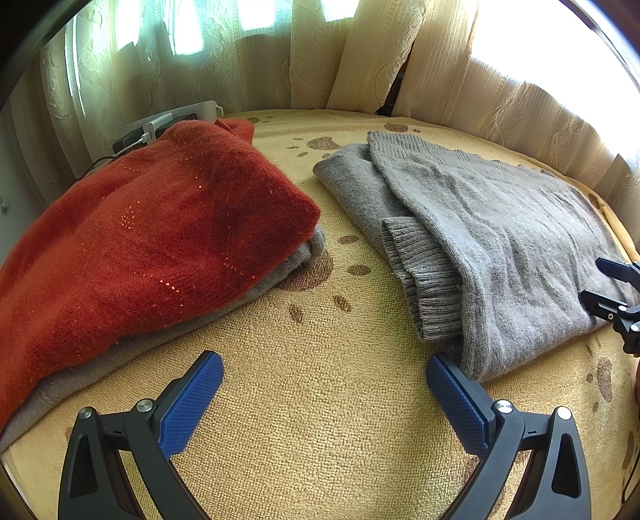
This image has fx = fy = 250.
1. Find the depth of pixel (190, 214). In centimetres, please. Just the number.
11.2
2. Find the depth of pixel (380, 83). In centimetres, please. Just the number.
26.8
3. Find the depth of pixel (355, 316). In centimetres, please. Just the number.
12.7
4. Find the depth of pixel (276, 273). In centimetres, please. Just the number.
12.7
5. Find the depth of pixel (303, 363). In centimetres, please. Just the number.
11.2
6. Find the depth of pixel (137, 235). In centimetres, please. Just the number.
10.7
